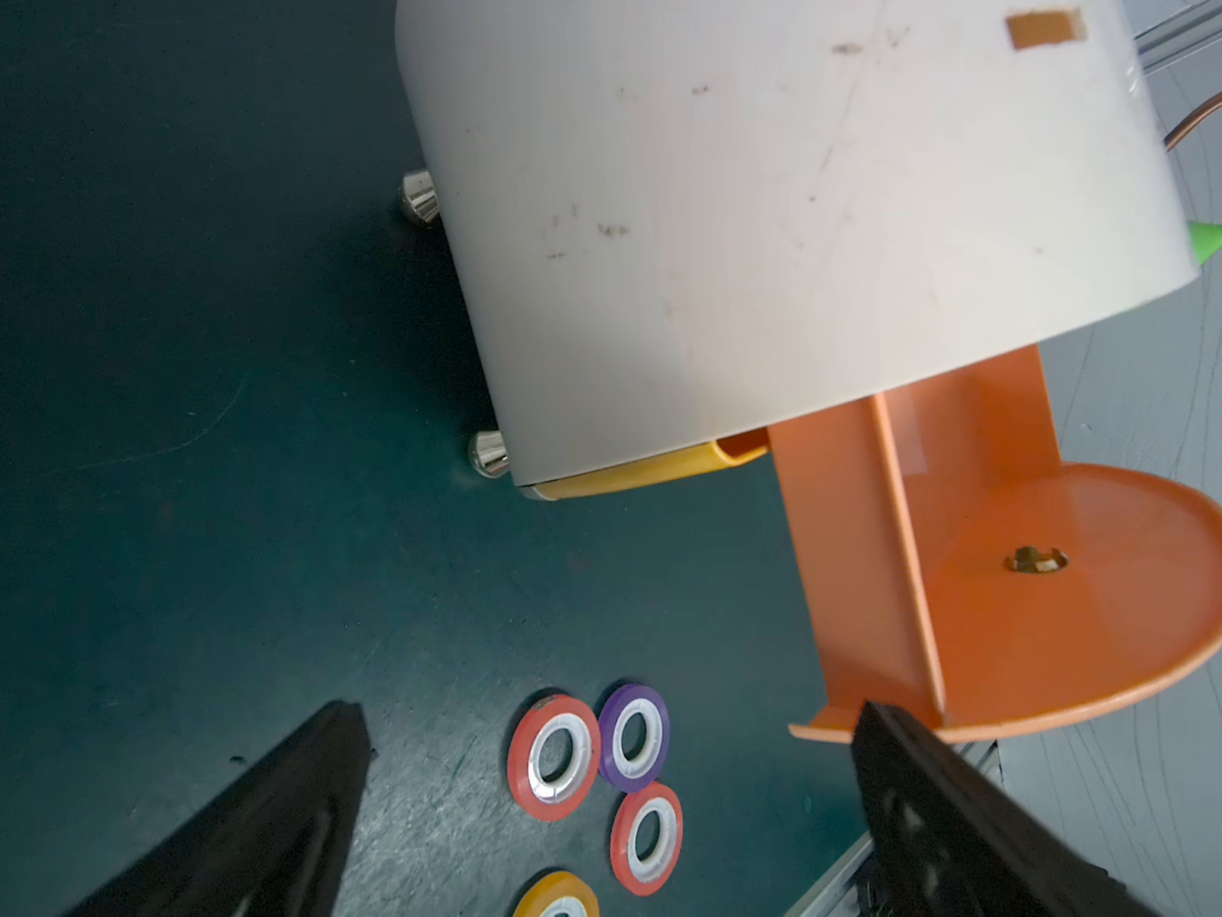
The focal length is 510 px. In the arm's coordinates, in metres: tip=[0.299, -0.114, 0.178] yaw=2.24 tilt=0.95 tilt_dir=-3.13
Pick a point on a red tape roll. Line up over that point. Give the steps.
Red tape roll: at (547, 797)
Spot straight below the gripper: (362, 645)
Error right in the picture ~ 0.095 m
Error up in the picture ~ -0.075 m
Picture right, in the arm's axes = (cos(yaw), sin(yaw)) = (cos(2.24), sin(2.24)) = (-0.620, 0.784)
Picture up, in the arm's axes = (-sin(yaw), cos(yaw)) = (-0.784, -0.620)
Move = error right * picture right + error up * picture up = 0.095 * (-0.620, 0.784) + (-0.075) * (-0.784, -0.620) = (0.000, 0.121) m
New position = tip + move = (0.299, -0.114) + (0.000, 0.121) = (0.299, 0.007) m
Length of the move = sqrt(0.000**2 + 0.121**2) = 0.121 m
Already lined up (within 0.02 m)? 0.121 >= 0.02, so no
